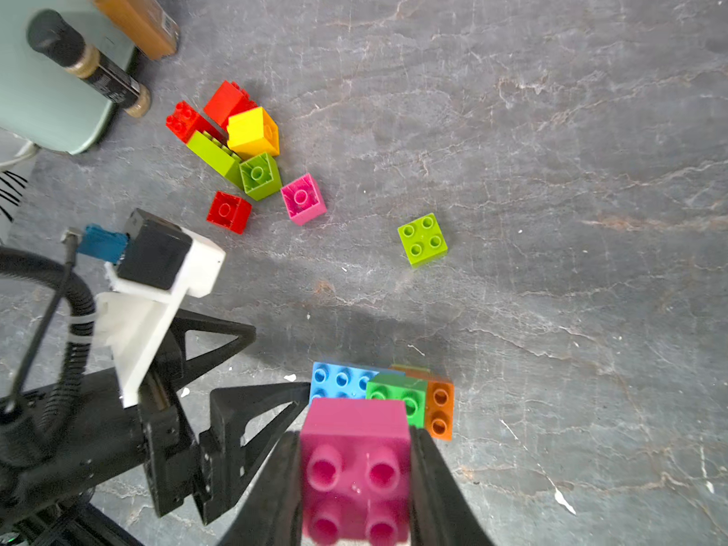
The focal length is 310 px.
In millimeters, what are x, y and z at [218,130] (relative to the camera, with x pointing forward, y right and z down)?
(340, -167, -150)

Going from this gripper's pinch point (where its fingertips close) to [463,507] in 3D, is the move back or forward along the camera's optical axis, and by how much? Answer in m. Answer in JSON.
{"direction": "back", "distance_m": 0.030}

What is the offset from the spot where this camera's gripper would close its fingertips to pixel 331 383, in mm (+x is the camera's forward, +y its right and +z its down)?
(114, -20, 20)

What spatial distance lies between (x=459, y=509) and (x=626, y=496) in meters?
0.233

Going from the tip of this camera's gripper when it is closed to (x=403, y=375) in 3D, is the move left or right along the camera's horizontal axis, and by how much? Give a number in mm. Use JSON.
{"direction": "right", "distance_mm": 27}

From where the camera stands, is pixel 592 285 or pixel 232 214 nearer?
pixel 592 285

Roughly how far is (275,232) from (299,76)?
0.165 m

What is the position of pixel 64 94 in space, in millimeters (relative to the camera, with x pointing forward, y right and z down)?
(328, -336, -186)

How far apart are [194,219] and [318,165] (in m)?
0.152

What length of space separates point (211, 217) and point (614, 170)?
1.160ft

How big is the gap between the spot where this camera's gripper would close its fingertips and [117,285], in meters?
0.139

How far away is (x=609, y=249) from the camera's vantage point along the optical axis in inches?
9.34

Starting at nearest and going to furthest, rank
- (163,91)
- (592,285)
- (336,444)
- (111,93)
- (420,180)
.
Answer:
(336,444) → (592,285) → (420,180) → (111,93) → (163,91)

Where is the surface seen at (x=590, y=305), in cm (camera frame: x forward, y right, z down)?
(23.4, 16.8, 2.2)

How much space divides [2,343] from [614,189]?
0.688m

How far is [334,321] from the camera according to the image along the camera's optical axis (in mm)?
277

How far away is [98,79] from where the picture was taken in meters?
0.324

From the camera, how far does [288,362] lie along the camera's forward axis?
28.1 centimetres

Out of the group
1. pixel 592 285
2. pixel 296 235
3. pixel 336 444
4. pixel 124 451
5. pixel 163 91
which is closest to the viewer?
pixel 336 444

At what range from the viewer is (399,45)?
0.307 meters

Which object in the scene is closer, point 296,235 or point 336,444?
point 336,444

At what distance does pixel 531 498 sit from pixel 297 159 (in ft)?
1.095

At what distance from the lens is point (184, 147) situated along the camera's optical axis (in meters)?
0.354

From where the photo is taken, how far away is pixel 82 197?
0.382 m

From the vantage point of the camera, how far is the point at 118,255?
15.0 centimetres

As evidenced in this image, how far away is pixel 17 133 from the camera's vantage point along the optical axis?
34.2 centimetres

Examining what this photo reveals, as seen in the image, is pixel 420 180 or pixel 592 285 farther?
pixel 420 180
